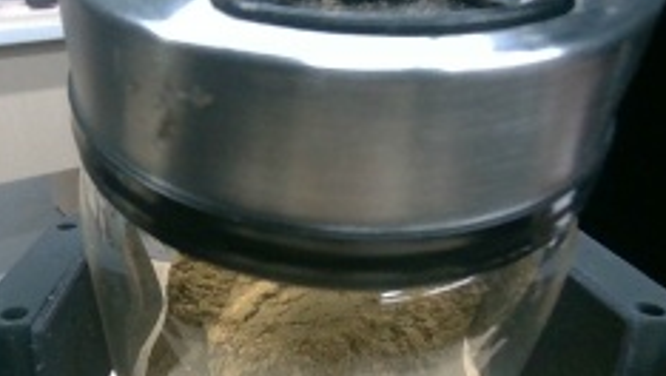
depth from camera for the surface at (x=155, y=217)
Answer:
It's roughly 0.060 metres from the lens.
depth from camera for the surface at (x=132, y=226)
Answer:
It's roughly 0.062 metres from the lens.
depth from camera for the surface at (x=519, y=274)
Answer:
It's roughly 0.068 metres from the lens.
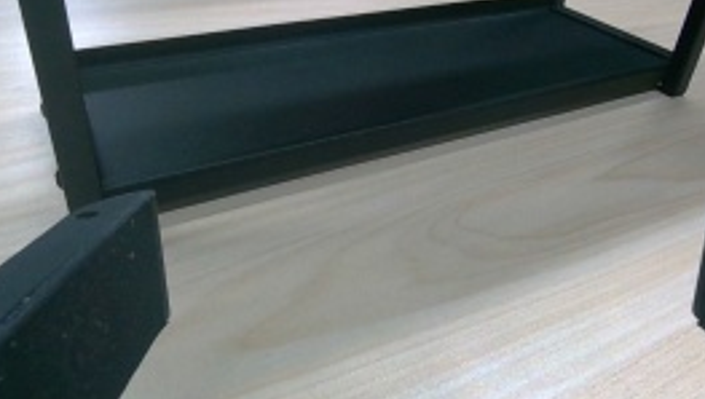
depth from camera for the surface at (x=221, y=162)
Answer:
It's roughly 0.241 metres from the lens.
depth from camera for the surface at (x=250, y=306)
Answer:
It's roughly 0.200 metres from the lens.
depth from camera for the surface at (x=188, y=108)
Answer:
It's roughly 0.290 metres from the lens.
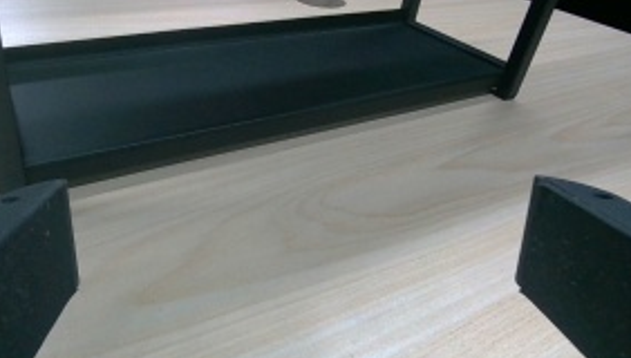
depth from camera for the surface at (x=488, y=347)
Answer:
It's roughly 0.187 metres from the lens.
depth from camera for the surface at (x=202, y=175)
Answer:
It's roughly 0.244 metres from the lens.
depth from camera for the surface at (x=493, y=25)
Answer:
It's roughly 0.550 metres from the lens.
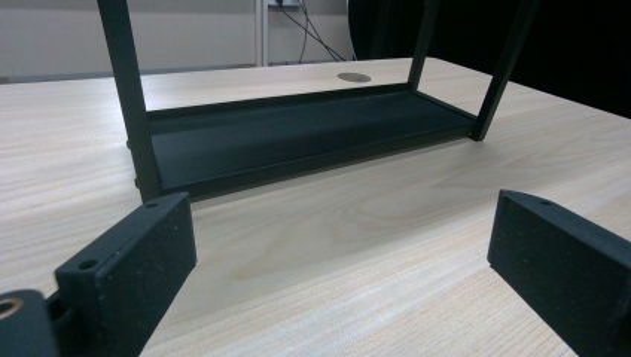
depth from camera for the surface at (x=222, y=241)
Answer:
It's roughly 0.203 metres from the lens.
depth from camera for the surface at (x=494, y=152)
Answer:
It's roughly 0.347 metres from the lens.
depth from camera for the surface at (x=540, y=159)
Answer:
It's roughly 0.342 metres from the lens.
